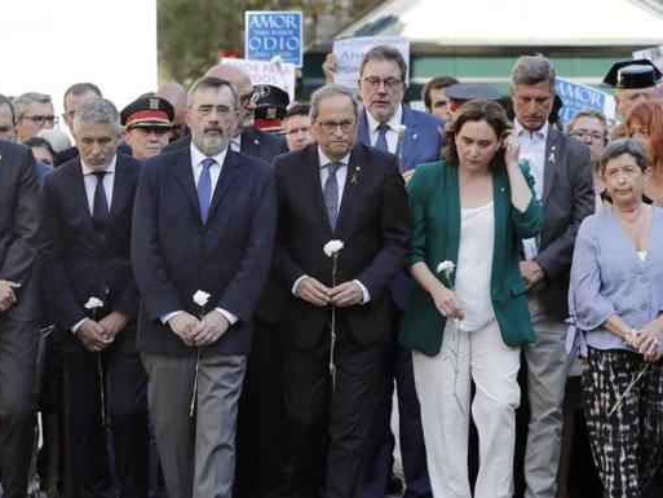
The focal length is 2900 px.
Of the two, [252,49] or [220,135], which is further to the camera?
[252,49]

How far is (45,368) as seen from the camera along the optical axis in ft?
57.8

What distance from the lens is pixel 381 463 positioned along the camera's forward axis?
17.2 meters

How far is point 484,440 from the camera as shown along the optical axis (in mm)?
15783

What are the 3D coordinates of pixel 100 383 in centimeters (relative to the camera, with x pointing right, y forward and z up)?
(-134, 1672, -78)

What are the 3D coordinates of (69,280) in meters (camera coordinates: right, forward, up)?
(-1.50, 16.53, -0.18)

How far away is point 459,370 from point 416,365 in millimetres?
316

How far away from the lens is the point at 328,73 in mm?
25594

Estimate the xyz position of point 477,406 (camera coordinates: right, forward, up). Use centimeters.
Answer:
(80, 1581, -86)

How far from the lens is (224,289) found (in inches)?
615

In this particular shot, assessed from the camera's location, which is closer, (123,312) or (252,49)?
(123,312)

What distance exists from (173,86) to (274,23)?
747 cm

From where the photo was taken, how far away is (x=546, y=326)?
54.3 feet

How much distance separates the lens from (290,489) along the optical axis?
56.1 feet

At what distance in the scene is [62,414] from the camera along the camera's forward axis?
1758 centimetres

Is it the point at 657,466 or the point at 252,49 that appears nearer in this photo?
the point at 657,466

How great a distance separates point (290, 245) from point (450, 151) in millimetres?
1048

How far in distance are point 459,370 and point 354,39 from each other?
12.1 meters

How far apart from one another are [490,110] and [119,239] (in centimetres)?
234

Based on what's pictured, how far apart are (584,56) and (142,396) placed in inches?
1295

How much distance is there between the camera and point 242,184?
15787mm
